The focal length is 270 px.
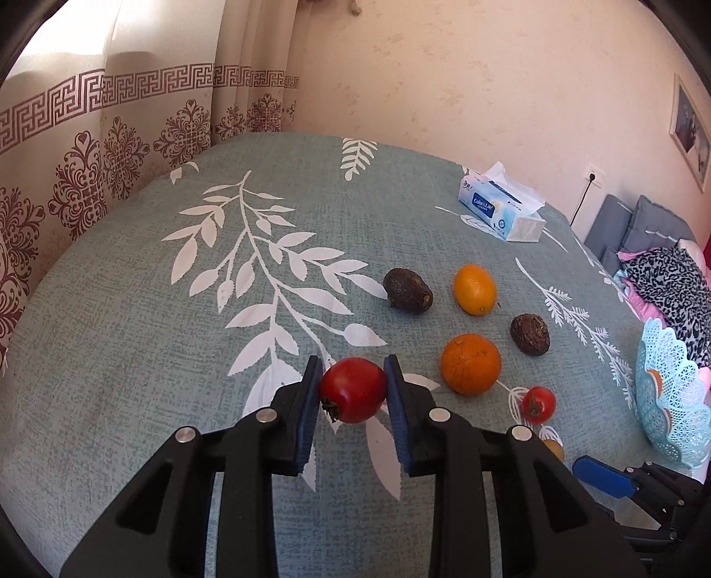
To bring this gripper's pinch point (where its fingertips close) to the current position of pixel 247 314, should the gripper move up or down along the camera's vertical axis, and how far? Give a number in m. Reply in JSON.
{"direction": "up", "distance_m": 0.021}

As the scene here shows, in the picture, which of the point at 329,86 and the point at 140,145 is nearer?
the point at 140,145

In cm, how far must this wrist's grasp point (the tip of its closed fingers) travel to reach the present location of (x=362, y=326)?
5.8

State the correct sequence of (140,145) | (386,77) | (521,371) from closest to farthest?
(521,371)
(140,145)
(386,77)

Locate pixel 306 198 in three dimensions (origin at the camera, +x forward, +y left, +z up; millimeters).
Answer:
(304, 53, 112)

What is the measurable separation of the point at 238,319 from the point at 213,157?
327 millimetres

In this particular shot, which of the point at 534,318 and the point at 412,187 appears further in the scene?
the point at 412,187

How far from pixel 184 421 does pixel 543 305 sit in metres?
0.33

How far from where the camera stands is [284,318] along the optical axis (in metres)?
0.18

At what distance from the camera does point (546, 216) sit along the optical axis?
45.9 centimetres

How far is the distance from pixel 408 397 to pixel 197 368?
120 mm

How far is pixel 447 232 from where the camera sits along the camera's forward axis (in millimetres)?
304

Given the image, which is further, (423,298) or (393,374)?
(423,298)

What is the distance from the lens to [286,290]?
0.650 feet

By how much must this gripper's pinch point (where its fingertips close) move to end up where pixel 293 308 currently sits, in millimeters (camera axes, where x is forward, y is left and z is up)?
(57, 41, 24)

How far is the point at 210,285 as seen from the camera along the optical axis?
0.602ft

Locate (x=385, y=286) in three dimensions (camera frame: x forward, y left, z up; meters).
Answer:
(0.195, -0.024, 0.005)

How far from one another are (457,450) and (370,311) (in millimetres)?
140

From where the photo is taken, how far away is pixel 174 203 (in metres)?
0.24

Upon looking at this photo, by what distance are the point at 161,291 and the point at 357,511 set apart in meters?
0.19

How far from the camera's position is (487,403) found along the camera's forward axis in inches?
6.16

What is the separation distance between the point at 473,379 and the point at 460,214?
0.943ft

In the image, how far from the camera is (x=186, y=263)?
19.0 cm

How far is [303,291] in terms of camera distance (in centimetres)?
20.1

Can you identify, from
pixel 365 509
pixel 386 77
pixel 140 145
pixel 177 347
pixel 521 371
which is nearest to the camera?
pixel 365 509

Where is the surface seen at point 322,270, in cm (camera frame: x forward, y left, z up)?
(22.2, 2.4, 1.9)

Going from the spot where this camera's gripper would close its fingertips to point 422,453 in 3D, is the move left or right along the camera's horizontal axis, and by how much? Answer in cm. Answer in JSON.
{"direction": "right", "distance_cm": 2.0}
